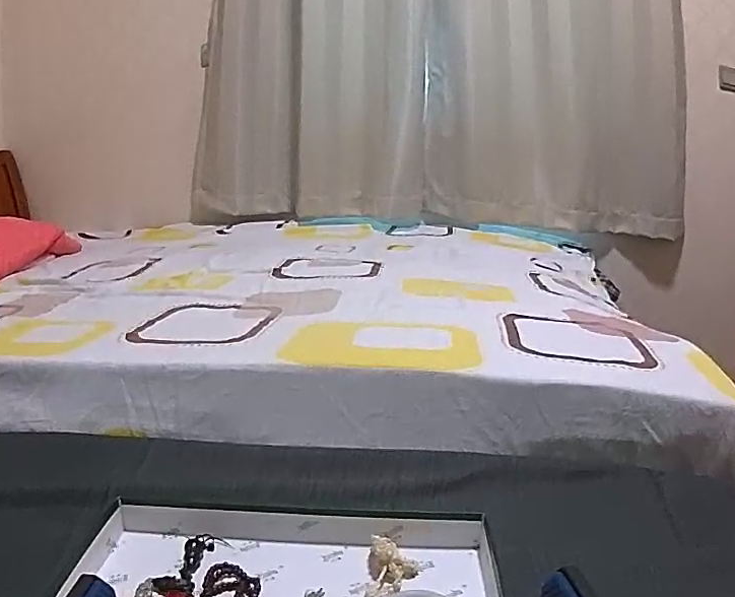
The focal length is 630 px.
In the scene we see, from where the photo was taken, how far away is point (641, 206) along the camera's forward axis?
197.6 cm

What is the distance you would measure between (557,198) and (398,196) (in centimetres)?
52.5

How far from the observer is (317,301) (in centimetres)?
108.5

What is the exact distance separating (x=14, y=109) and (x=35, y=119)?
12.3cm

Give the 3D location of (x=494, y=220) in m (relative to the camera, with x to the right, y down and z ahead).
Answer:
(0.420, -0.265, 2.033)

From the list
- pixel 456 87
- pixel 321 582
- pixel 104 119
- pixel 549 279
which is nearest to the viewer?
pixel 321 582

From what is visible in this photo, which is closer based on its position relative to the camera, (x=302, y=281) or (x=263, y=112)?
(x=302, y=281)

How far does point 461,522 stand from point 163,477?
1.103 ft

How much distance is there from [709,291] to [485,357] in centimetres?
171.2

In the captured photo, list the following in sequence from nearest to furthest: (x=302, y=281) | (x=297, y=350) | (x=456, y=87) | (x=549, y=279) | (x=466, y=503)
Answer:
1. (x=466, y=503)
2. (x=297, y=350)
3. (x=302, y=281)
4. (x=549, y=279)
5. (x=456, y=87)

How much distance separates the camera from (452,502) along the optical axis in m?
0.60

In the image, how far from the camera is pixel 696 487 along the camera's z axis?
0.63 m

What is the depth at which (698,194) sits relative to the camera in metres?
1.99

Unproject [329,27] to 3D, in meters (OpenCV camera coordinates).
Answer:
(-0.113, -0.918, 1.956)

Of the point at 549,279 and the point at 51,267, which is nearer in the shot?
the point at 549,279

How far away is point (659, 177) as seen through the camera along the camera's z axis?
1.95 meters

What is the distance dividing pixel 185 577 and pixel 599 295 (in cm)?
127.0

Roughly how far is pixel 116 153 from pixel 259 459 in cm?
191.4

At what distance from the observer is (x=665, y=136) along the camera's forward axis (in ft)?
6.29

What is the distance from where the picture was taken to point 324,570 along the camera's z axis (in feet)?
1.54

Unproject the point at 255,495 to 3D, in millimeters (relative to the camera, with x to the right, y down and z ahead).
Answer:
(-114, 199, 604)

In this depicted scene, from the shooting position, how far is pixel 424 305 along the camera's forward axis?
1054mm

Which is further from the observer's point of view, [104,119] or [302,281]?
[104,119]
